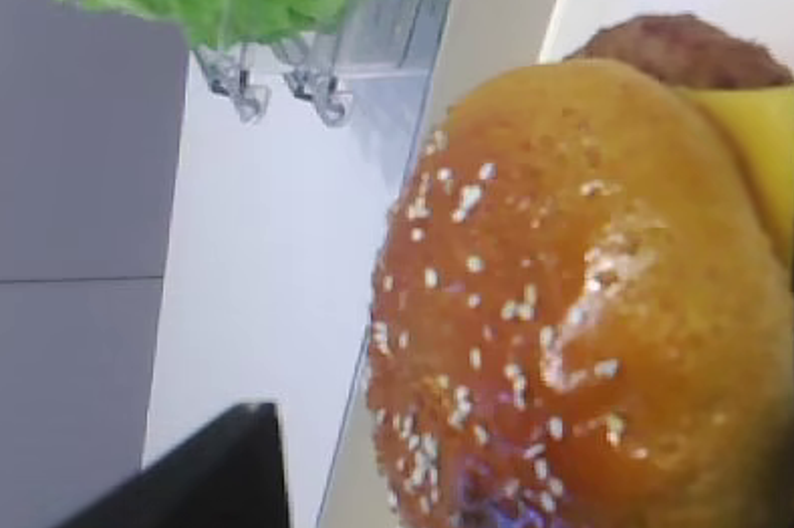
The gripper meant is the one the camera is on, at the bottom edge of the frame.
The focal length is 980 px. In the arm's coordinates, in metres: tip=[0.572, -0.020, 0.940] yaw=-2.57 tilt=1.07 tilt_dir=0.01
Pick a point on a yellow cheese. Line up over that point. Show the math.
Yellow cheese: pixel (766, 152)
Going straight down, the gripper lands at: (540, 506)
Gap right in the picture ≈ 0.016 m
Gap up in the picture ≈ 0.044 m
Picture right, in the arm's axes = (cos(yaw), sin(yaw)) = (cos(-2.57), sin(-2.57)) = (-0.841, -0.541)
Picture up, in the arm's axes = (-sin(yaw), cos(yaw)) = (0.541, -0.841)
Move = gap right × picture right + gap up × picture up = 0.016 × (-0.841, -0.541) + 0.044 × (0.541, -0.841) = (0.010, -0.046) m
New position = tip + move = (0.572, -0.020) + (0.010, -0.046) = (0.582, -0.066) m
Length of the move = √(0.010² + (-0.046)²) = 0.047 m
Lined up before moving (within 0.02 m)? 0.047 ≥ 0.02, so no
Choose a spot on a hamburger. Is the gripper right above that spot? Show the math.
Hamburger: pixel (591, 365)
Going straight down, the gripper lands at: (540, 506)
Gap right in the picture ≈ 0.012 m
Gap up in the picture ≈ 0.016 m
Picture right, in the arm's axes = (cos(yaw), sin(yaw)) = (cos(-2.57), sin(-2.57)) = (-0.841, -0.541)
Picture up, in the arm's axes = (-sin(yaw), cos(yaw)) = (0.541, -0.841)
Move = gap right × picture right + gap up × picture up = 0.012 × (-0.841, -0.541) + 0.016 × (0.541, -0.841) = (-0.001, -0.020) m
New position = tip + move = (0.572, -0.020) + (-0.001, -0.020) = (0.571, -0.040) m
Length of the move = √((-0.001)² + (-0.020)²) = 0.02002 m
Lined up (within 0.02 m)? 0.02002 ≥ 0.02, so no
